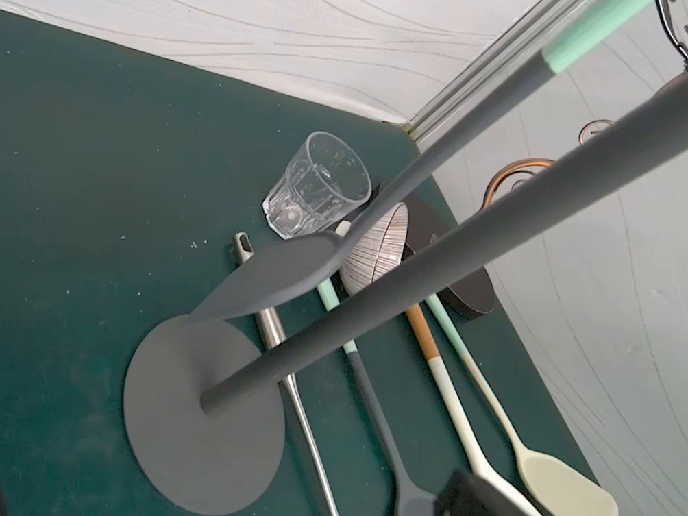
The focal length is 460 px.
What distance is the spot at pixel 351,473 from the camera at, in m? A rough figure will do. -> About 0.41 m.
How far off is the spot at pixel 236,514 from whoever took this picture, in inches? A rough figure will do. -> About 13 in.
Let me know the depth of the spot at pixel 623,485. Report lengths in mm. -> The spot at pixel 623,485 sits about 719 mm away.
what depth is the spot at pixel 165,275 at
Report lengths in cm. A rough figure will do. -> The camera is 36 cm from the spot at pixel 165,275.
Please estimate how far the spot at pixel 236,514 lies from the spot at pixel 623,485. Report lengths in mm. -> approx 588 mm
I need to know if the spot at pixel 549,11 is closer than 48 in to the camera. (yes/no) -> Yes
